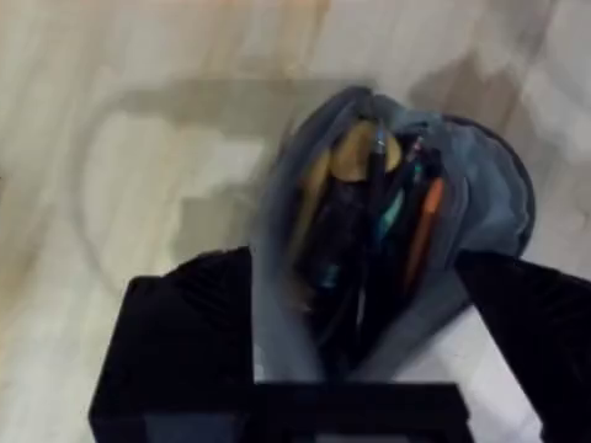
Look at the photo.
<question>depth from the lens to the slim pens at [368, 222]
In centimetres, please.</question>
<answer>The camera is separated from the slim pens at [368, 222] by 27.9 centimetres.</answer>
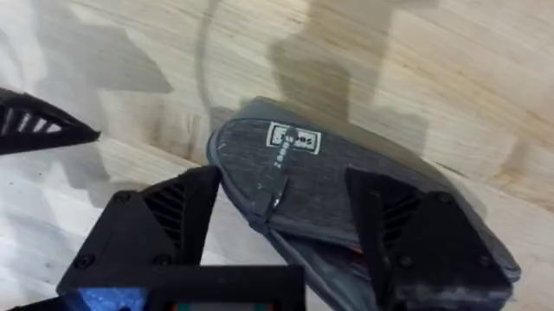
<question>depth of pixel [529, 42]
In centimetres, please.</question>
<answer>The camera is separated from pixel [529, 42] by 21.9 centimetres.</answer>
